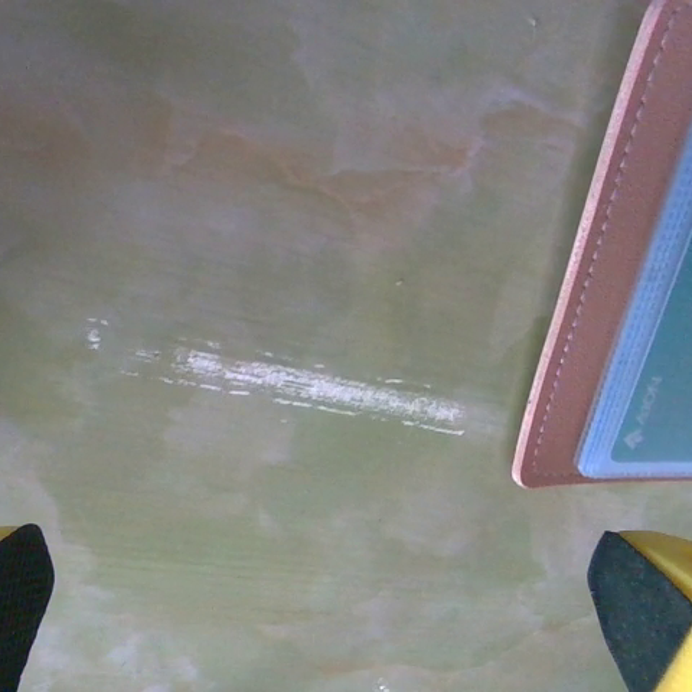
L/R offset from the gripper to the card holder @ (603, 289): right by 5.9 centimeters
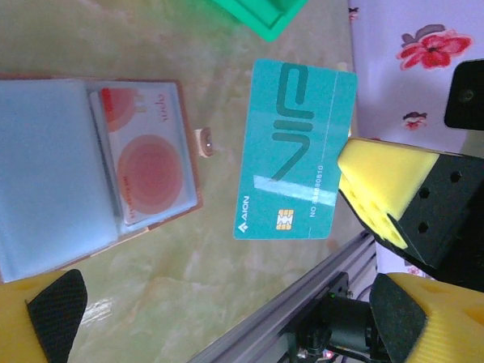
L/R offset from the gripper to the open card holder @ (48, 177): left by 9.4 centimeters
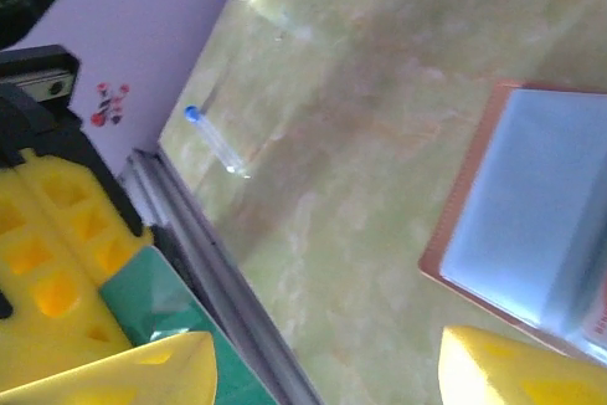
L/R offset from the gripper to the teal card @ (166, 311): left by 4.0 centimeters
